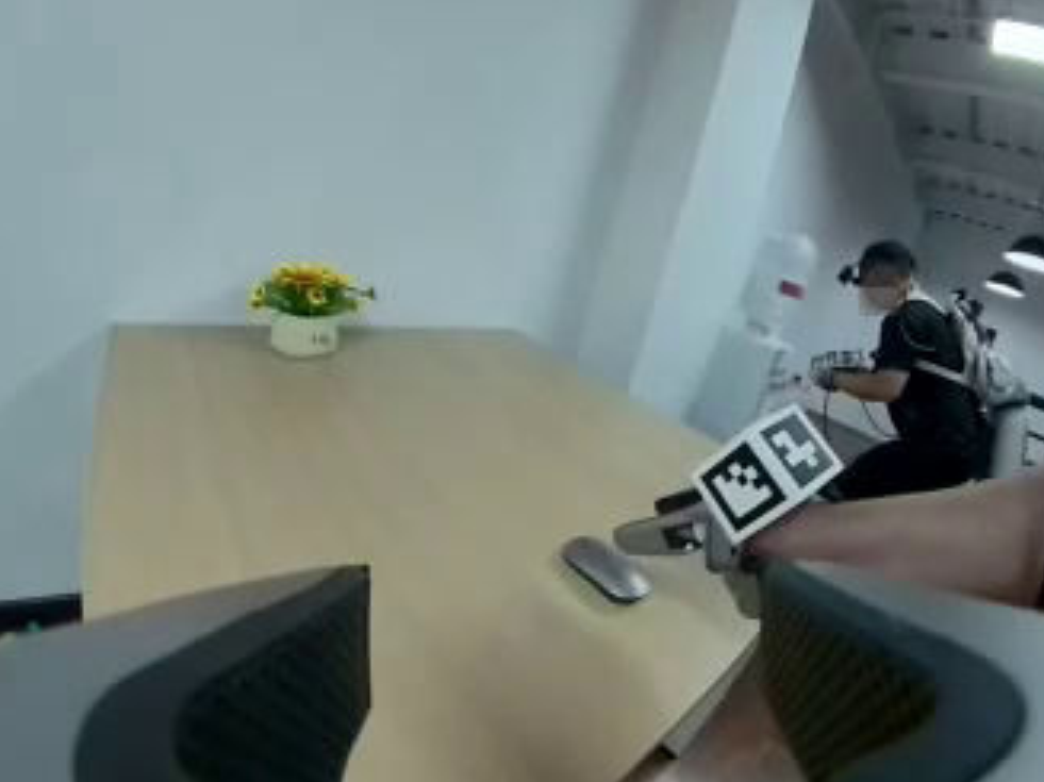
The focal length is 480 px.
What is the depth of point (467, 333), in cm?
126.0
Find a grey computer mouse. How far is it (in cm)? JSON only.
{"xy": [595, 556], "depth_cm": 50.6}
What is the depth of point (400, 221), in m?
1.05
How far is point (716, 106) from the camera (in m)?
1.36
